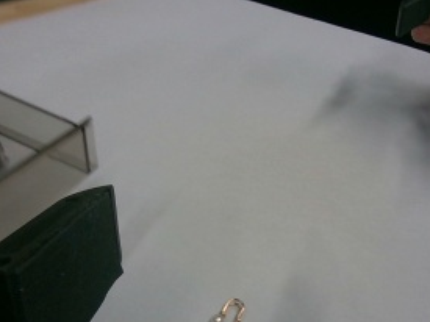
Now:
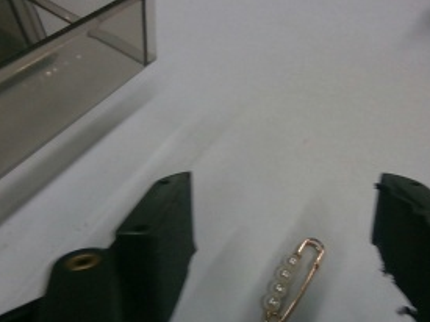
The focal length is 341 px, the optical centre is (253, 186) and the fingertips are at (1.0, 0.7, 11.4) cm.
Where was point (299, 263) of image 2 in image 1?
[224, 321]
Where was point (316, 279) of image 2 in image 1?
out of view
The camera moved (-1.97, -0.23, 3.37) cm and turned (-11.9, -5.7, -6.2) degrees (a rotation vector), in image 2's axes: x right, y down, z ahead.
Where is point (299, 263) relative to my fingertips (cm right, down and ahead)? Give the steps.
Same point in image 1: (224, 321)
Lens distortion: small
With the camera's turn undone = (224, 321) rotated by (11.9, 5.7, 6.2) degrees = (249, 242)
Disparity in x = 249 - 299 = -50 px
Pixels from centre = 249 - 253 = -4 px
Depth = (focal length · move right - pixels from centre · move ahead) / disparity = (341 · (-1.97) - (-4) · 3.37) / (-50) = (-671.77 - (-13.48)) / (-50) = -658.29 / (-50) = 13.2 cm
Right of the camera = (x - centre x) · depth / focal length = (299 - 253) · 13.2 / 341 = 1.8 cm
Down from the camera = (y - centre y) · depth / focal length = (263 - 186) · 13.2 / 341 = 3.0 cm
From the fingertips = (right, down, depth) - fingertips = (1.8, 3.0, 13.2) - (1.0, 0.7, 11.4) = (0.8, 2.3, 1.8) cm
Would closing now pinch that exact spot? no
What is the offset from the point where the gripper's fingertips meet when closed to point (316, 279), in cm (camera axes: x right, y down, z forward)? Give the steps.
Same point in image 1: out of view, so can't triangulate
Estimated depth ≈ 12.8 cm
Right of the camera = (x - centre x) · depth / focal length = (316 - 253) · 12.8 / 341 = 2.4 cm
Down from the camera = (y - centre y) · depth / focal length = (279 - 186) · 12.8 / 341 = 3.5 cm
From the fingertips = (right, down, depth) - fingertips = (2.4, 3.5, 12.8) - (1.0, 0.7, 11.4) = (1.4, 2.8, 1.4) cm
Would closing now pinch that exact spot? no
